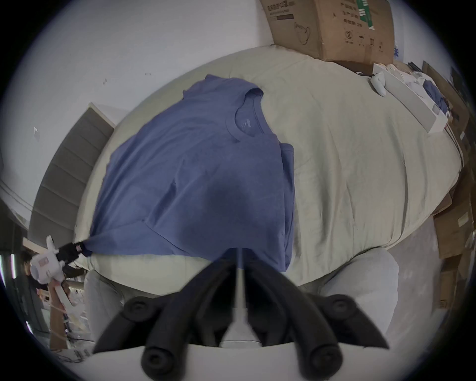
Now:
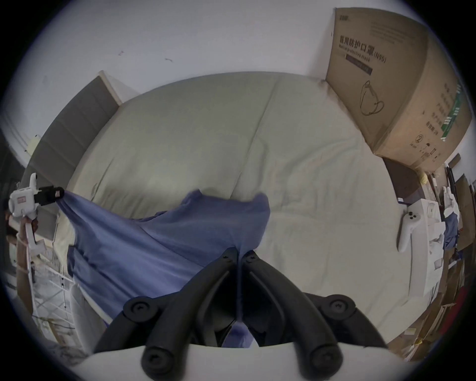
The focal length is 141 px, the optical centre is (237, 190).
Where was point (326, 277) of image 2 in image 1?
[322, 107]
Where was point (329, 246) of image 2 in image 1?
[309, 94]
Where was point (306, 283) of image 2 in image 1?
[308, 112]
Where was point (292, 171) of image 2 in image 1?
[261, 77]
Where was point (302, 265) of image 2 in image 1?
[295, 104]
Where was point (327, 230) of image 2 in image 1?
[302, 89]
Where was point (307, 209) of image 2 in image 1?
[280, 85]
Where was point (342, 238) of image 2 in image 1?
[318, 90]
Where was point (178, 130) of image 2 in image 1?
[174, 99]
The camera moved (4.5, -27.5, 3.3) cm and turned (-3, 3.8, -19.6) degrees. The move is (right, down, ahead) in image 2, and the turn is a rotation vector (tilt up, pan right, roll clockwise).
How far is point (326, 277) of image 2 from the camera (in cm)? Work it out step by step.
Same point in image 1: (322, 107)
Lens distortion: too large to triangulate
Estimated depth ≈ 19.3 cm
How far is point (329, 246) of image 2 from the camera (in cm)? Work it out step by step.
Same point in image 1: (309, 94)
Lens distortion: too large to triangulate
Estimated depth ≈ 21.8 cm
